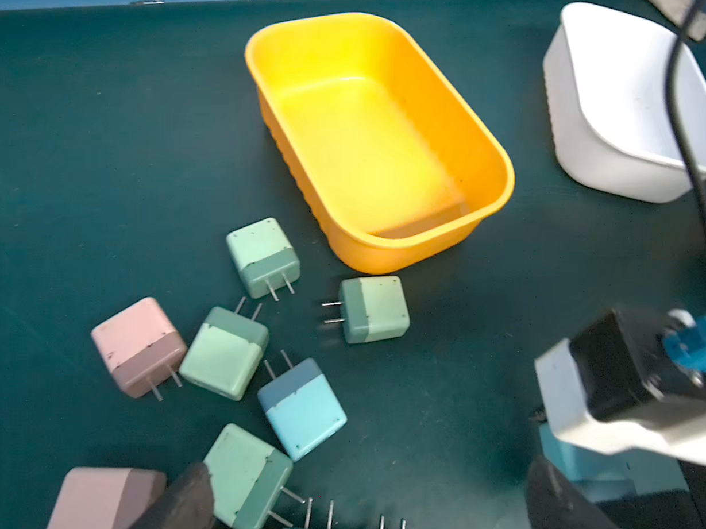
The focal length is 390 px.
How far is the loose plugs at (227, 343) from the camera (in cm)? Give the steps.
Physical span ≈ 4.3 cm
Edge pixels: (198, 329), (259, 359)
Span in pixels = sqrt((259 - 198)^2 + (359 - 329)^2) = 68 px
Distance = focal length * physical span / span in pixels = 390 * 4.3 / 68 = 24.7 cm
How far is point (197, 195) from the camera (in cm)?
31.7
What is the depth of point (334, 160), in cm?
35.5
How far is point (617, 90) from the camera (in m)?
0.49
